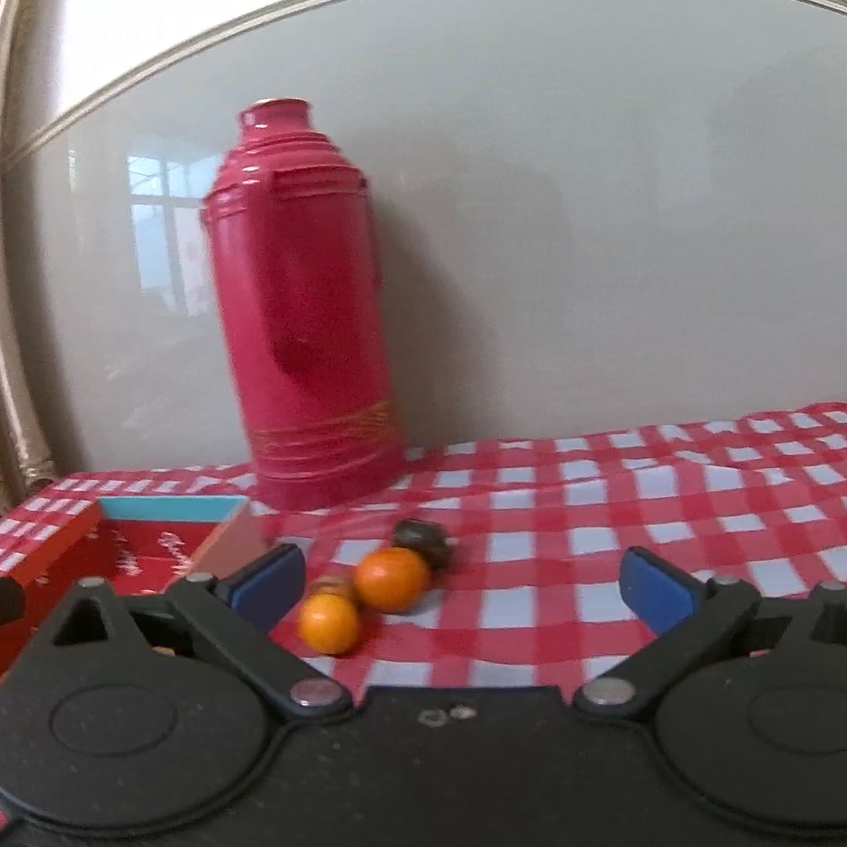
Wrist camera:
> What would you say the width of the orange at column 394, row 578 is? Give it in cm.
~4.5 centimetres.
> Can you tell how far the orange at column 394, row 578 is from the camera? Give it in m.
~0.270 metres.
